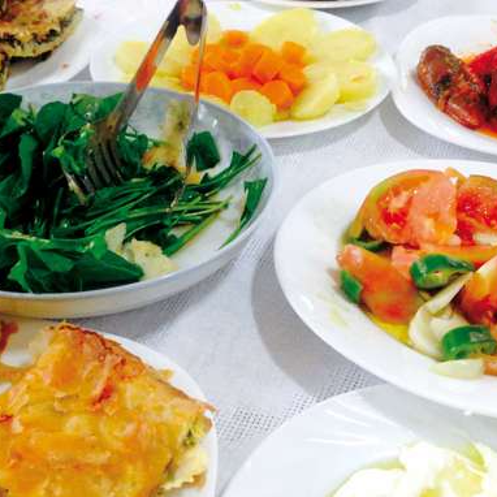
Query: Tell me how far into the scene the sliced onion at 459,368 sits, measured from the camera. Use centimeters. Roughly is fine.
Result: 55 centimeters
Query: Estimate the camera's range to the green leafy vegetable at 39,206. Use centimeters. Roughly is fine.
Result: 66 centimeters
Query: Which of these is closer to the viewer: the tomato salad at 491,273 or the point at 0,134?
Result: the tomato salad at 491,273
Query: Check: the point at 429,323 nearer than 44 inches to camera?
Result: yes
